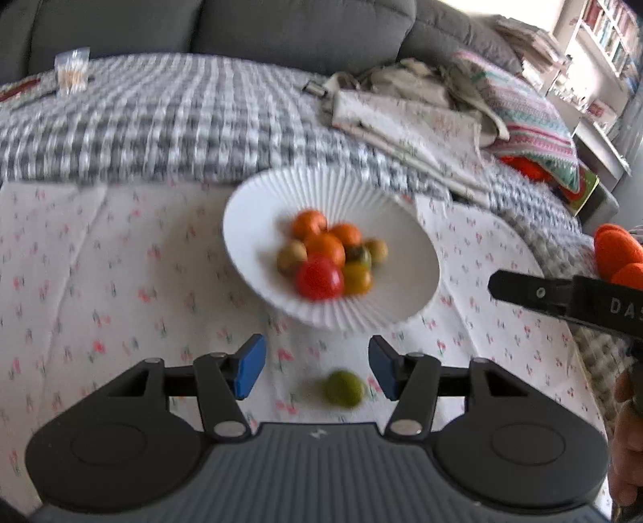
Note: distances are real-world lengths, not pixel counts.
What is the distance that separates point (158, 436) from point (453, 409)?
24.7 cm

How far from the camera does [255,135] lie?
341mm

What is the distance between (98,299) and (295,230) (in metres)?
0.196

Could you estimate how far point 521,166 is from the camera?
59.5cm

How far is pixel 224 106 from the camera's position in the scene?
1.135 feet

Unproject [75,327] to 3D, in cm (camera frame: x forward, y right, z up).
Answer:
(18.3, -19.8, -4.7)

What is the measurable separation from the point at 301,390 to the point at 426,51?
37.41 inches

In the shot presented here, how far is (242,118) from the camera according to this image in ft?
1.129

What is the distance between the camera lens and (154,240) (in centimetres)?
25.9

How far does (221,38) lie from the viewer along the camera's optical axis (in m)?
0.573

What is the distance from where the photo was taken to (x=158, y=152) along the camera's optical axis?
296 mm

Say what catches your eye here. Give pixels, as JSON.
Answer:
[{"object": "bookshelf", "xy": [606, 36]}]

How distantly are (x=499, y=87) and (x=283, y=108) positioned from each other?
0.534 meters

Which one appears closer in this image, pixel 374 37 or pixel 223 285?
pixel 223 285

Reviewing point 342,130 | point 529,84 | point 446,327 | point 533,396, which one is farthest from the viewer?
point 529,84

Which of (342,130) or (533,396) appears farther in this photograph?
(342,130)

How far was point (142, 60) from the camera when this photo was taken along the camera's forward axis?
18.99 inches

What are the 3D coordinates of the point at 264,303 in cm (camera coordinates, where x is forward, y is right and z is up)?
(24.8, -4.4, -2.8)
